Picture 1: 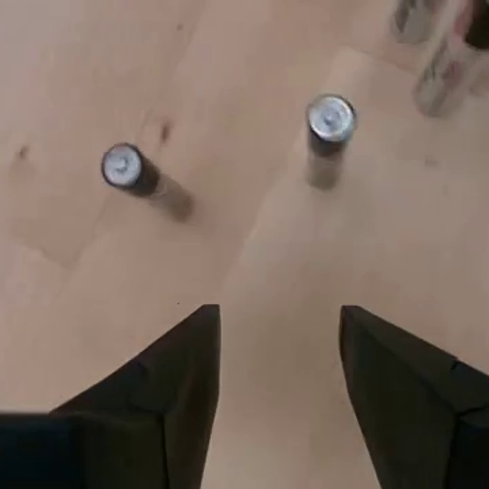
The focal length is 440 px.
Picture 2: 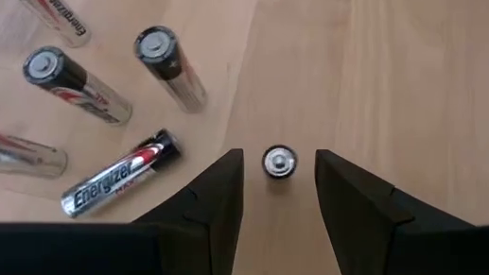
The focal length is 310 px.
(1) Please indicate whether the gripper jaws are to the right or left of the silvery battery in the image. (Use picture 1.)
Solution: left
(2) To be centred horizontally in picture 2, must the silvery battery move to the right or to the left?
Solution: right
